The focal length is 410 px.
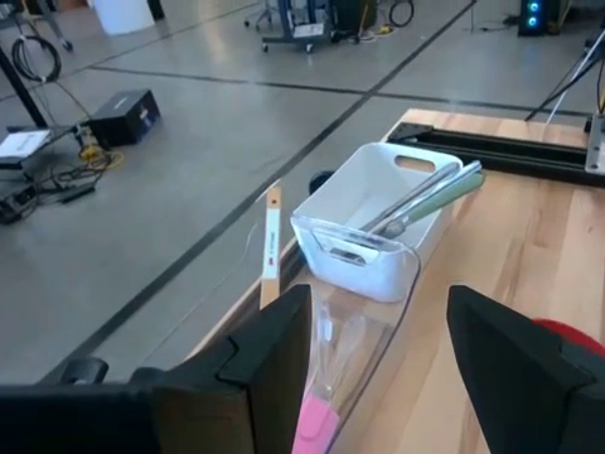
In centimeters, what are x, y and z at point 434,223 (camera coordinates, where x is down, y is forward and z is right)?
(-0.4, 44.7, 14.9)

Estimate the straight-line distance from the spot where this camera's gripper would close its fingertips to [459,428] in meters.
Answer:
0.275

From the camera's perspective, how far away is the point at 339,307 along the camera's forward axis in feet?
1.445

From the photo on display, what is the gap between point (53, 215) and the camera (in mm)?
2448

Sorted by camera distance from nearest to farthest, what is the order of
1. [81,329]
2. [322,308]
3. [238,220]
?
[322,308] < [81,329] < [238,220]

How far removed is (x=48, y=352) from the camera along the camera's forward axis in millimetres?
1665

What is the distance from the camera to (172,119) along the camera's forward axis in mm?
3271

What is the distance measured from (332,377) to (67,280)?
76.74 inches

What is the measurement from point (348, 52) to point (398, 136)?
11.824 ft

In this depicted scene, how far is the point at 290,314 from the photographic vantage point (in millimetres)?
85

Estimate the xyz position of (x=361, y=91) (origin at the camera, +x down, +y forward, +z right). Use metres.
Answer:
(-1.057, 3.161, 0.463)

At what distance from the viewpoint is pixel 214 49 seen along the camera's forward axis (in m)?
4.588

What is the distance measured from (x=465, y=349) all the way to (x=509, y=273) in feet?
1.293

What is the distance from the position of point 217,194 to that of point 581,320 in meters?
2.119

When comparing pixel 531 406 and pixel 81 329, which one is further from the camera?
pixel 81 329

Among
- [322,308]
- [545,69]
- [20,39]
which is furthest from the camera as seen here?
[545,69]

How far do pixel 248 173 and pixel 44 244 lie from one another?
1.115 m

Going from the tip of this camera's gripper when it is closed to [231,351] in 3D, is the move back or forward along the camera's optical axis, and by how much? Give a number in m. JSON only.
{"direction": "back", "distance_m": 0.038}

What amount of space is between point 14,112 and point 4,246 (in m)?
1.847

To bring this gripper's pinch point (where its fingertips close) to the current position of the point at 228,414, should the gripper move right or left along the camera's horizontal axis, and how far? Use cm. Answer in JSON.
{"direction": "left", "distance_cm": 3.1}

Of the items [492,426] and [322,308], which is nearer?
[492,426]

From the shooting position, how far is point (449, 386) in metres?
0.346

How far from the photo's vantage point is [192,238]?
6.777ft

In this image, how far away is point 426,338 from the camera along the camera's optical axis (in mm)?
389

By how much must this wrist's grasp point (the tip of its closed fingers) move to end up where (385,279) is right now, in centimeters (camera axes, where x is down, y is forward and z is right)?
(3.2, 29.4, 6.2)

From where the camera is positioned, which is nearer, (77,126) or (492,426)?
(492,426)

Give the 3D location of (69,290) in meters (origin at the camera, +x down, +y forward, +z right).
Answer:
(0.285, 1.922, -1.030)
